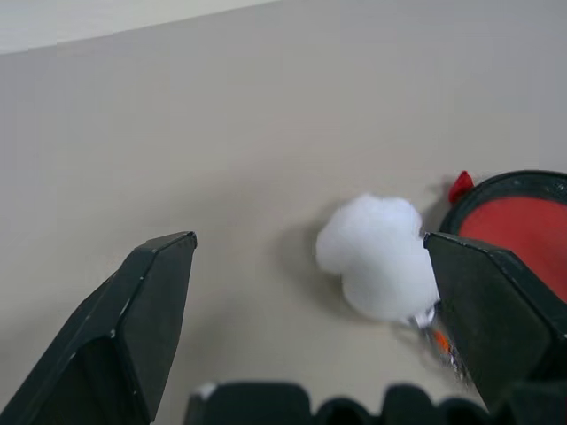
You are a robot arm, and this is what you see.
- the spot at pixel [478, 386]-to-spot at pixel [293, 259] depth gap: 12 cm
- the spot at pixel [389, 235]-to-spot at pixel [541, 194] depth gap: 6 cm
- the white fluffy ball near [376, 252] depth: 17 cm
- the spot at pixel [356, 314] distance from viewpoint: 18 cm
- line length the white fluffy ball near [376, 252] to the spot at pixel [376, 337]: 4 cm
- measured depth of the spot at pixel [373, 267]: 17 cm
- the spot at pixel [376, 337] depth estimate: 17 cm
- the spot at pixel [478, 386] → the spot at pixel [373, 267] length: 10 cm
